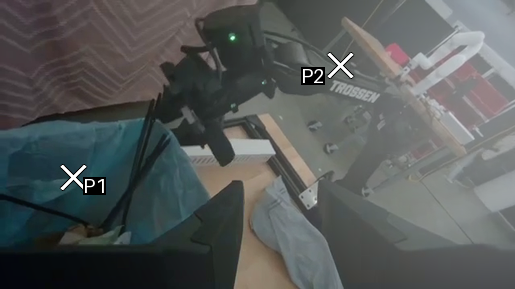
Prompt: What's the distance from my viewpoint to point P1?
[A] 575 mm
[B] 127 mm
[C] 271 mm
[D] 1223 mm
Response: [C]

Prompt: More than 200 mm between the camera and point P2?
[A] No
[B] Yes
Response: [B]

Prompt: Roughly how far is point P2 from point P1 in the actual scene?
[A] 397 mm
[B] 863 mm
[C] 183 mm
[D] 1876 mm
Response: [A]

